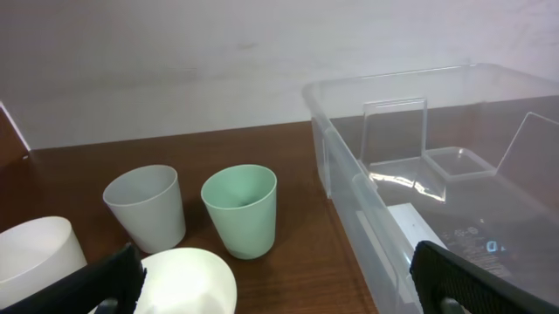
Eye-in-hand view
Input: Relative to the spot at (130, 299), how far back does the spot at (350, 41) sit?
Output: Roughly 46.3 cm.
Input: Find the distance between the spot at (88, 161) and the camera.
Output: Roughly 56.0 cm.
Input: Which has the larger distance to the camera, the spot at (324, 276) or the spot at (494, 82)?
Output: The spot at (494, 82).
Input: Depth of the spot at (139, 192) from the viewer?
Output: Roughly 34.6 cm.
